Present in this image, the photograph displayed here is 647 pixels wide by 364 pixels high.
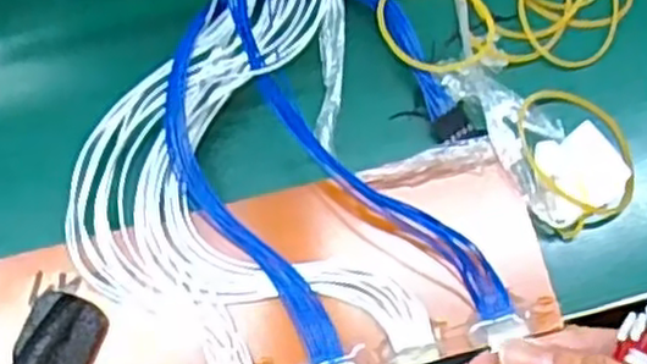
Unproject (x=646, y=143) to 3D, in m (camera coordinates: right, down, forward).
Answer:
(0.122, -0.015, 0.323)

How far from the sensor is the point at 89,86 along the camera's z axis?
36.0cm

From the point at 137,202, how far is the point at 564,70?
6.60 inches

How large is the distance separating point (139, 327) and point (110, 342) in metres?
0.011

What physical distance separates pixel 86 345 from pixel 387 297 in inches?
4.13

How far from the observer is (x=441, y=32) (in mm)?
341

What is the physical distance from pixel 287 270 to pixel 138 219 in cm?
5.7

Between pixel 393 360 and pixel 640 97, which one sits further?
pixel 640 97

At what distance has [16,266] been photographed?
31.8 centimetres

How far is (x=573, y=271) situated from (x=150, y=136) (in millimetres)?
162

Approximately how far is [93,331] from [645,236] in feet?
0.663

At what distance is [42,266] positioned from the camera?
0.318 metres

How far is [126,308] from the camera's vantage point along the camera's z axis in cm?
31.1

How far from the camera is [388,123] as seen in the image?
0.332 m

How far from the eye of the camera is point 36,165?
34.8 centimetres

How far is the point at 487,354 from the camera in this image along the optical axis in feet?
0.960

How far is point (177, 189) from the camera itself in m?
0.320

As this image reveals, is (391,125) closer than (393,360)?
No

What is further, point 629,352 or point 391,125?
point 391,125

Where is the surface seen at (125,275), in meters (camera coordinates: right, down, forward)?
(-0.070, 0.033, 0.314)

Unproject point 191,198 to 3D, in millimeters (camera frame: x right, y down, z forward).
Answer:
(-47, 6, 315)
